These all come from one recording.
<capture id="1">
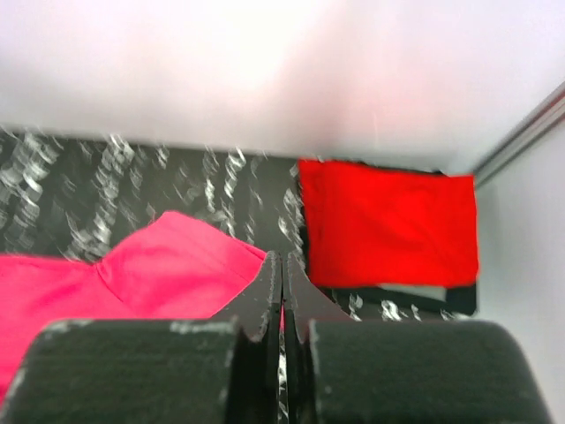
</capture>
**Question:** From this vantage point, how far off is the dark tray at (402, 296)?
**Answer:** 51.9 cm.

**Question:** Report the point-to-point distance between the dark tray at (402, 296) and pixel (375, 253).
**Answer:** 9.4 cm.

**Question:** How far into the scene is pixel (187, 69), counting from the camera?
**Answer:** 45.0 cm.

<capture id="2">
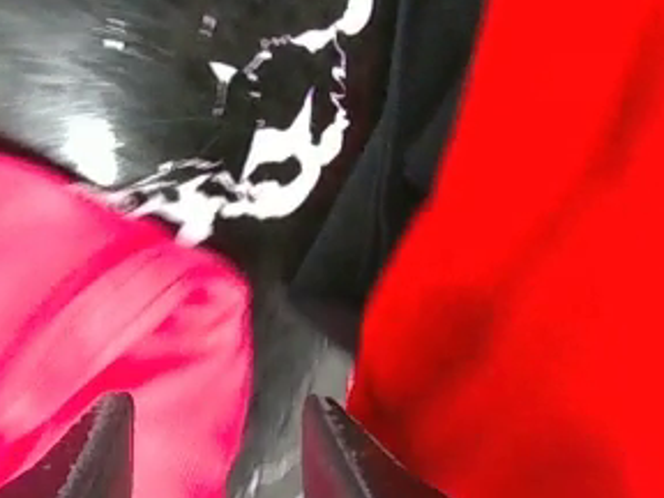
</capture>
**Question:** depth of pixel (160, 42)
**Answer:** 17.8 cm.

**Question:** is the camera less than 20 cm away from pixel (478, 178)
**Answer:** Yep.

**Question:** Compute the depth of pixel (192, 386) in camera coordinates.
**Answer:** 18.7 cm.

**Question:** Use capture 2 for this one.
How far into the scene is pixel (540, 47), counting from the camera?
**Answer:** 13.7 cm.

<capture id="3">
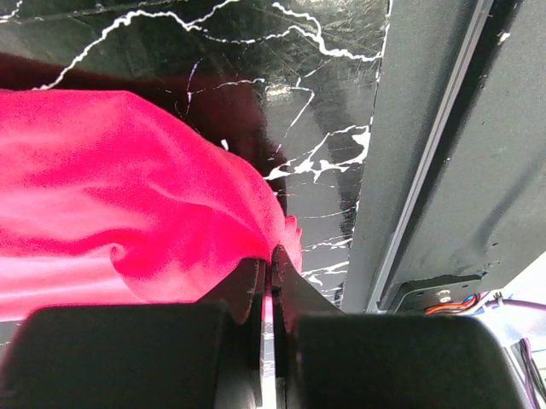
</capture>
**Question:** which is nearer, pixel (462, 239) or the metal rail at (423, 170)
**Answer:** The metal rail at (423, 170).

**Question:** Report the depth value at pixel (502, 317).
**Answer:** 43.6 cm.

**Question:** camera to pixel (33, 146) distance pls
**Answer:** 11.8 cm.

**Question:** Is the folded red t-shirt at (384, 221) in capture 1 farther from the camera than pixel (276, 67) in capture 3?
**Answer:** Yep.

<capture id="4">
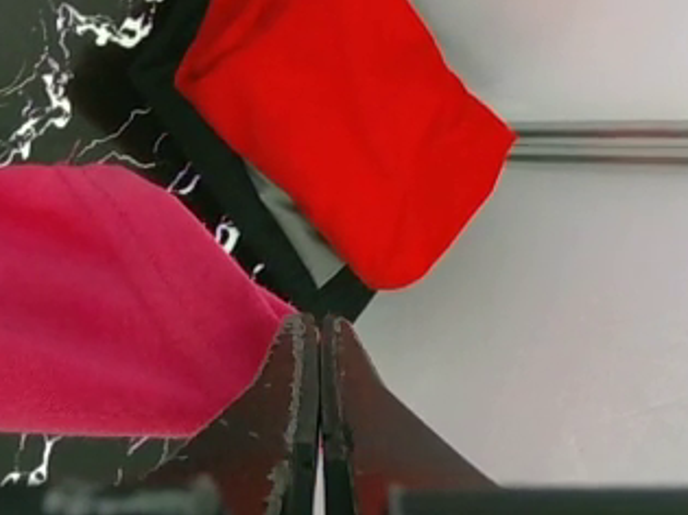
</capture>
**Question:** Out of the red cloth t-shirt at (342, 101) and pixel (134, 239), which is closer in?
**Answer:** Pixel (134, 239).

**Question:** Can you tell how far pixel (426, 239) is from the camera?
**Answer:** 60.1 cm.

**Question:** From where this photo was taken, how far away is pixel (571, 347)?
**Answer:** 60.0 cm.

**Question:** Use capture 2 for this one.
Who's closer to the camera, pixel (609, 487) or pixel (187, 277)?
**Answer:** Pixel (609, 487).

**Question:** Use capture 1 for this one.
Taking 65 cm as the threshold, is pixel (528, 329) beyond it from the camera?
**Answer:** Nope.

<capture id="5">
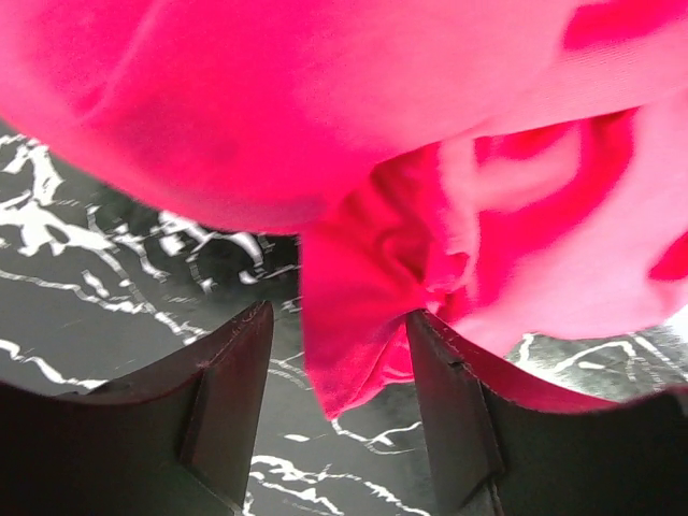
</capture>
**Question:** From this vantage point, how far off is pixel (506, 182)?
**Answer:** 13.0 cm.

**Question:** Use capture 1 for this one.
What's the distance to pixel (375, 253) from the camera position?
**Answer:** 47.9 cm.

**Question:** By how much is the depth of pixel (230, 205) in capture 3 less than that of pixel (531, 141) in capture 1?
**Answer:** 33.9 cm.

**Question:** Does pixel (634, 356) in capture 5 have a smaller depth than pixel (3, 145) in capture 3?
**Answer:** Nope.

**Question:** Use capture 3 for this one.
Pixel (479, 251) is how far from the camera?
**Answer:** 25.6 cm.

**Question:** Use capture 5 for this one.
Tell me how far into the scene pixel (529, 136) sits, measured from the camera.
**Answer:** 12.3 cm.

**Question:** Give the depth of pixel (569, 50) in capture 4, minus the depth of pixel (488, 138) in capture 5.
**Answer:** 52.4 cm.

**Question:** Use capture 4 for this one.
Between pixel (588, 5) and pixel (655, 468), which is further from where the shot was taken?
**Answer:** Pixel (588, 5).

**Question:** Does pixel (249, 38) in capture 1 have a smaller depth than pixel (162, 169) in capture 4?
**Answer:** Yep.

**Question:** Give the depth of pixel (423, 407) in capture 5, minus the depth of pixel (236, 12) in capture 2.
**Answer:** -5.6 cm.

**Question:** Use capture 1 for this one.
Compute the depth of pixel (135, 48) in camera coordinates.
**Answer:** 42.4 cm.

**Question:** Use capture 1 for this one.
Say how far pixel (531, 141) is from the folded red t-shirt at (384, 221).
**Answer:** 22.9 cm.

